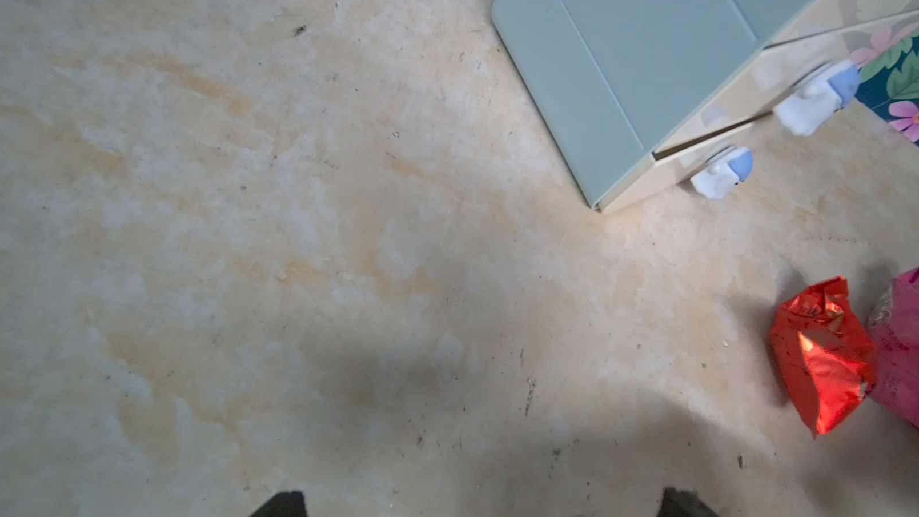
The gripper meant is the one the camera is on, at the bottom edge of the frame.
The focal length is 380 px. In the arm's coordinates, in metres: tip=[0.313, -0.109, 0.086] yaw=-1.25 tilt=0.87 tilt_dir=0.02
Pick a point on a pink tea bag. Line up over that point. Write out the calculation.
Pink tea bag: at (917, 326)
Where the gripper would land: (438, 483)
Offset right in the picture ≈ 0.275 m
Offset up in the picture ≈ 0.075 m
Picture right, in the arm's axes = (cos(yaw), sin(yaw)) = (cos(-1.25), sin(-1.25)) = (0.315, -0.949)
Picture up, in the arm's axes = (-sin(yaw), cos(yaw)) = (0.949, 0.315)
Move = offset right × picture right + offset up × picture up = 0.275 × (0.315, -0.949) + 0.075 × (0.949, 0.315) = (0.158, -0.237) m
New position = tip + move = (0.313, -0.109) + (0.158, -0.237) = (0.471, -0.346) m
Distance to move = √(0.158² + (-0.237)²) = 0.285 m
Lined up before the move (within 0.02 m)? 0.285 ≥ 0.02, so no
